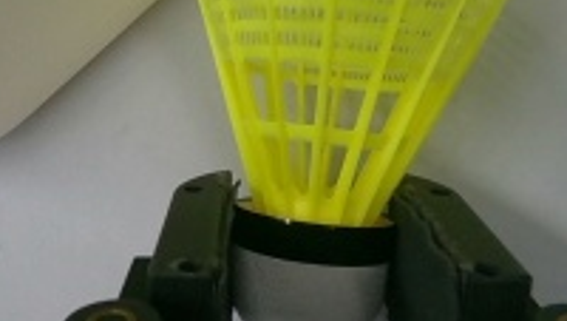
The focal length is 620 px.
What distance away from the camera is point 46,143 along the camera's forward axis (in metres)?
0.143

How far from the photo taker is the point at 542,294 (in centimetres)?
10.8

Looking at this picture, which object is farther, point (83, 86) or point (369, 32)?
point (83, 86)

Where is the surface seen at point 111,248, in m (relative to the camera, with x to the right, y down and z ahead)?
(-0.037, 0.019, 0.132)

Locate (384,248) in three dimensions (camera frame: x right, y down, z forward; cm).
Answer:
(1.4, 1.2, 8.8)

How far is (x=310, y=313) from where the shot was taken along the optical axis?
0.085 meters

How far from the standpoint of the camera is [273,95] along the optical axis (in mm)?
84

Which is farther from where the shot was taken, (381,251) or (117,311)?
(381,251)

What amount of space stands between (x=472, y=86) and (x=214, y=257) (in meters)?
0.070

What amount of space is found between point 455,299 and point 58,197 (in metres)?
0.099

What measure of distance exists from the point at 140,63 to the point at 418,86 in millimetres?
80

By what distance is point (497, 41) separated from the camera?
0.122 metres

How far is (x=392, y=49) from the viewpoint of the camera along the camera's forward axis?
8.0cm

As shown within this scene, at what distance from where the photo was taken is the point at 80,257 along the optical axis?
13.3 centimetres

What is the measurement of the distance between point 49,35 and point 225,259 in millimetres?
68

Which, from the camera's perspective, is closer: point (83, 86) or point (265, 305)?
point (265, 305)

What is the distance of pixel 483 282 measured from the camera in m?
0.069
